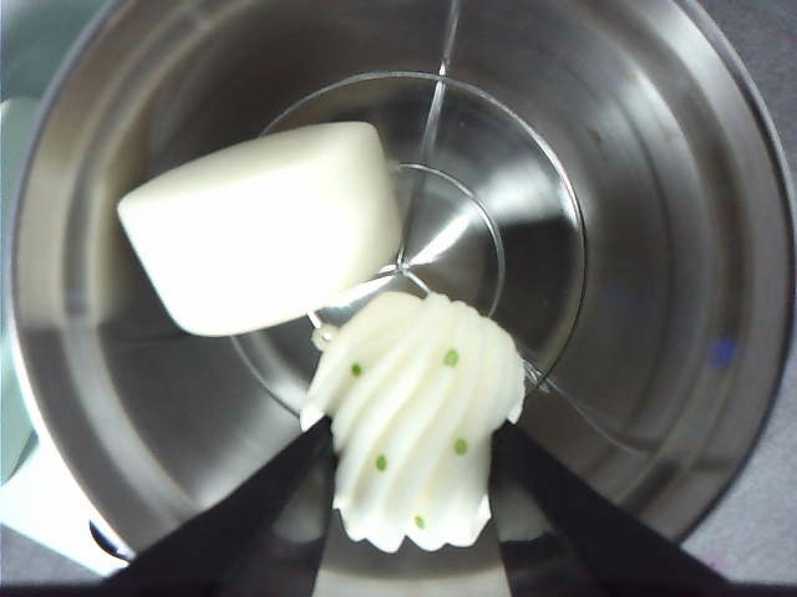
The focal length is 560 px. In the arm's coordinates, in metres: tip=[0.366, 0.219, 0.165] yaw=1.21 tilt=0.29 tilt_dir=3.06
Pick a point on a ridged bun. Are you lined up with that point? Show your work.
Ridged bun: pixel (417, 424)
Going straight down, the gripper lands at: (413, 431)
Offset right in the image ≈ 0.002 m
Offset up in the image ≈ 0.008 m
Image right, in the arm's axes = (cos(yaw), sin(yaw)) = (cos(1.21), sin(1.21)) = (0.353, 0.936)
Image up, in the arm's axes = (-sin(yaw), cos(yaw)) = (-0.936, 0.353)
Move = offset right · image right + offset up · image up = 0.002 · (0.353, 0.936) + 0.008 · (-0.936, 0.353) = (-0.007, 0.005) m
Target = tip + move = (0.366, 0.219) + (-0.007, 0.005) = (0.359, 0.224) m
Length of the move = √((-0.007)² + 0.005²) = 0.009 m
Lined up (within 0.02 m)? 0.009 < 0.02, so yes
